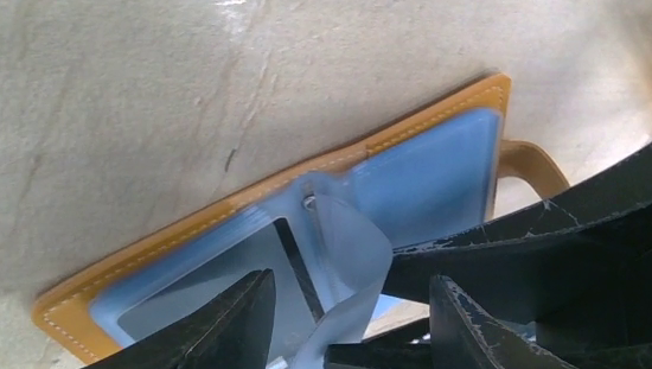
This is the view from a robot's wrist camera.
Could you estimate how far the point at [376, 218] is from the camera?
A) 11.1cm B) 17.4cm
B) 17.4cm
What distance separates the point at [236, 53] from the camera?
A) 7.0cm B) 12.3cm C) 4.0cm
B) 12.3cm
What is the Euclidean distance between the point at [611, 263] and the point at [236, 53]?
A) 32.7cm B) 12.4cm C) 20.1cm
B) 12.4cm
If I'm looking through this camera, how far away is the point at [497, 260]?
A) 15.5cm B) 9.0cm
A) 15.5cm
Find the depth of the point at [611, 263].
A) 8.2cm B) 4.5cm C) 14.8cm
C) 14.8cm
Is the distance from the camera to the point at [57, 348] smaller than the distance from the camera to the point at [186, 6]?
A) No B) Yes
A) No
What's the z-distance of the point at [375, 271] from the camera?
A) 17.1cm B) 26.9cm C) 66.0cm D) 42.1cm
A) 17.1cm
